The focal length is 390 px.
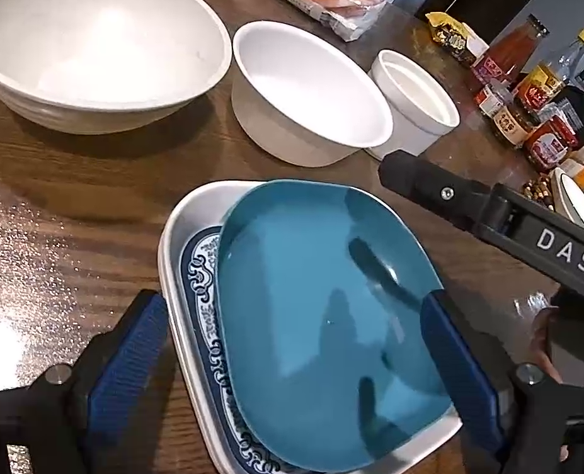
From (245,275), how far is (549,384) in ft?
0.411

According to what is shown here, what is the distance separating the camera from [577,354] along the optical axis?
124 millimetres

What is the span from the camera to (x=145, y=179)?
0.598 feet

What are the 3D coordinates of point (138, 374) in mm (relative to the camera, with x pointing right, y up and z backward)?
(-40, -37, -91)

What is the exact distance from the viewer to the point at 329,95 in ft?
0.889

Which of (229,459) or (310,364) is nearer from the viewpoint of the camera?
(229,459)

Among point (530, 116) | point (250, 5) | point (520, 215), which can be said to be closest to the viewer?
point (520, 215)

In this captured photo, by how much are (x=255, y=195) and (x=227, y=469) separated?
11.2 centimetres

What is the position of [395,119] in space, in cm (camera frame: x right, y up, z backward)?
(7.5, 8.3, -26.1)

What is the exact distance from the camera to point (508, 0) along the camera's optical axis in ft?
7.735

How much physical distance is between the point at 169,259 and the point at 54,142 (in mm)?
95

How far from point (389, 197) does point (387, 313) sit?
0.109 metres

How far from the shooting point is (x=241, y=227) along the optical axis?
0.170 m

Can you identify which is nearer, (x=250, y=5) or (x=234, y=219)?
(x=234, y=219)

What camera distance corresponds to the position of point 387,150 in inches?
11.20

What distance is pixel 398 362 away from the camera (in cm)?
18.3

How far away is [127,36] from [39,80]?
62 mm

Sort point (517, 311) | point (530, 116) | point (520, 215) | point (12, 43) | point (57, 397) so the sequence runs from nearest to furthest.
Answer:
point (57, 397) → point (520, 215) → point (12, 43) → point (517, 311) → point (530, 116)

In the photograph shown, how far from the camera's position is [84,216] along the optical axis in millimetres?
155

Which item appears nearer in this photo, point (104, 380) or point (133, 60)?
point (104, 380)

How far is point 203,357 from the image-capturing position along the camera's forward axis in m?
0.144

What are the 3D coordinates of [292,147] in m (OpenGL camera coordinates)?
(0.000, 0.050, -0.213)

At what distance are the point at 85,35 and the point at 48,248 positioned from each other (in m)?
0.134
